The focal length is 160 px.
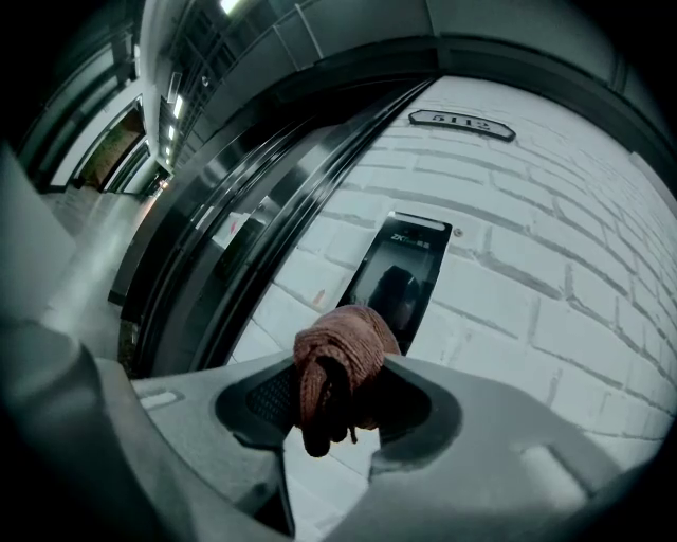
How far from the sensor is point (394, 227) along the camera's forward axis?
16.1cm

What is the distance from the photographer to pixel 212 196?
0.843 meters

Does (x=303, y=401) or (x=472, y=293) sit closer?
(x=303, y=401)

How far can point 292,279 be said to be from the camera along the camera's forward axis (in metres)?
0.208

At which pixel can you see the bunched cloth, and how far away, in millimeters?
(339, 354), 66 millimeters

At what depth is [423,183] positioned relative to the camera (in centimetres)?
20.4

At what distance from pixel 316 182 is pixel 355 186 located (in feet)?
0.210

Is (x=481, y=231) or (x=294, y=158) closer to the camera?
(x=481, y=231)

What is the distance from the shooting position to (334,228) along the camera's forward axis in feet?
0.728

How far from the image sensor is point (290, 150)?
0.941m

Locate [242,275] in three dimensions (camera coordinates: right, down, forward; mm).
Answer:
(-130, 7, 195)

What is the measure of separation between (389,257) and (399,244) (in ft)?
0.059

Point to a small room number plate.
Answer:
(462,123)

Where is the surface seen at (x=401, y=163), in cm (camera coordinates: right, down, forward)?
(10.7, -18.7, 23.8)

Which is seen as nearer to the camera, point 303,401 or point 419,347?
point 303,401

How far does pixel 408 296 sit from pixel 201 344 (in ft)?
0.866

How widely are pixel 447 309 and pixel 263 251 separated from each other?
0.749 ft

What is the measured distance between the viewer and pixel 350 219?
0.718 feet

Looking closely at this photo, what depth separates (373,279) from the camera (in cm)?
14.4
